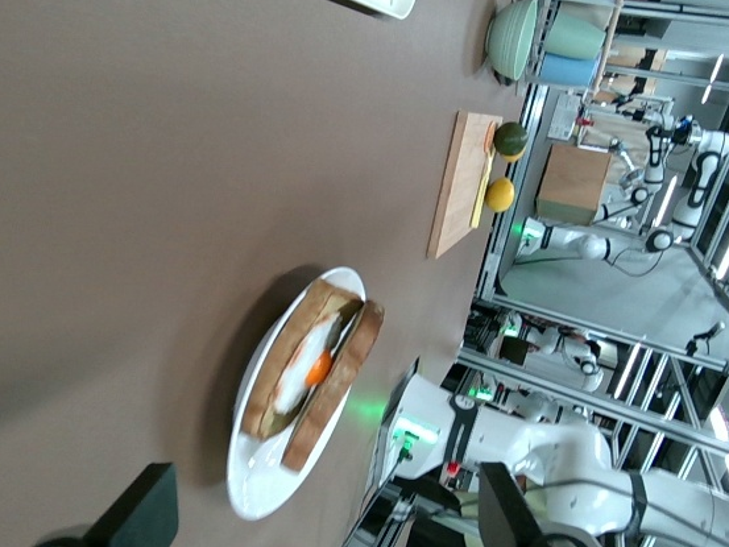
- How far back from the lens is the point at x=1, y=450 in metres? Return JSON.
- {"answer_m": 0.215}
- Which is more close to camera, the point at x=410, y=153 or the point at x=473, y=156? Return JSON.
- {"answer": "point at x=410, y=153"}
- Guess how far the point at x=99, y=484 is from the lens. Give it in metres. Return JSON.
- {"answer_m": 0.276}
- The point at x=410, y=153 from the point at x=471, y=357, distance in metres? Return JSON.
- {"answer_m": 1.138}
